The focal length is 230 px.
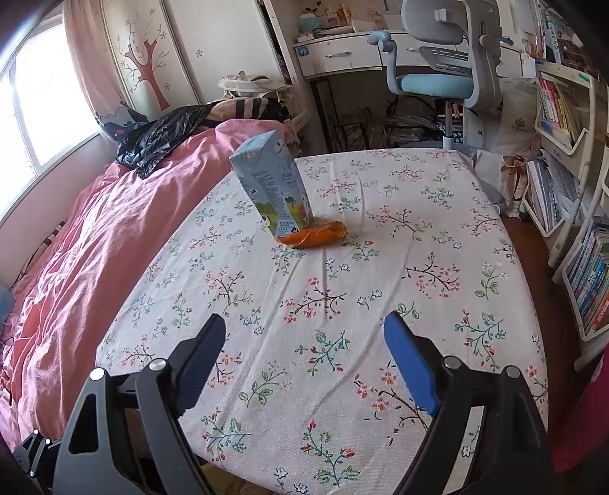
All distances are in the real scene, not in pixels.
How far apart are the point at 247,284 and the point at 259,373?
0.105 meters

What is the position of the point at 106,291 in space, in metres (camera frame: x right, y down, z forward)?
(-0.320, 0.057, 0.274)

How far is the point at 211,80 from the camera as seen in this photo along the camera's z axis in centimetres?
102.2

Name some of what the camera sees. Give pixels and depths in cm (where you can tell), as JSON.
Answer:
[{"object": "orange wrapper", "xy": [314, 238], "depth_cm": 25.4}, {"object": "floral tablecloth", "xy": [343, 305], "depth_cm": 20.0}, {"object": "pink cover", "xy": [76, 248]}, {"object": "black bag", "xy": [164, 137], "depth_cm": 73.5}, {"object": "light blue drink carton", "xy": [275, 187], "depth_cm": 24.3}]

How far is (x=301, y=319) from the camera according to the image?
0.660ft

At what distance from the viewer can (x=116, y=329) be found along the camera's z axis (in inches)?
9.41

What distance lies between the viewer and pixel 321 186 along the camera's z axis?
14.18 inches

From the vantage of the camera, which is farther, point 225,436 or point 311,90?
point 311,90

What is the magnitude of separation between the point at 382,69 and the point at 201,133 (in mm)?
898

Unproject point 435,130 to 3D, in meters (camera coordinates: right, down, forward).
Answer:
(0.836, -0.807, 1.171)

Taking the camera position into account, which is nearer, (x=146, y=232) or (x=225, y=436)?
(x=225, y=436)

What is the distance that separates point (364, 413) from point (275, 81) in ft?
4.121

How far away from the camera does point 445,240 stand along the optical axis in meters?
0.216

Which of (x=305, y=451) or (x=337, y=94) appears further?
(x=337, y=94)

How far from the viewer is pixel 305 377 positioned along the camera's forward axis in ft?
0.527

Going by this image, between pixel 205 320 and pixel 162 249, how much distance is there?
0.199m

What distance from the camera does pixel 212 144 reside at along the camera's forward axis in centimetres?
61.5

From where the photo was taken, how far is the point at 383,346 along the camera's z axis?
0.531 feet
